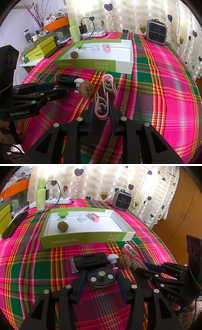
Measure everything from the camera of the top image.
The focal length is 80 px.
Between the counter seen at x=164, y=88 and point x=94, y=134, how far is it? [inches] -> 6.6 inches
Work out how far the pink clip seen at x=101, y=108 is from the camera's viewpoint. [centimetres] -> 11.4 centimetres
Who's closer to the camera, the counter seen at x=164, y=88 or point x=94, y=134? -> point x=94, y=134
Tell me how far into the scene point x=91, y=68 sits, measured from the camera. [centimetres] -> 19.8 centimetres
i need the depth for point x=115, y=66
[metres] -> 0.168 metres
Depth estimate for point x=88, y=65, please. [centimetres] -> 19.2 centimetres
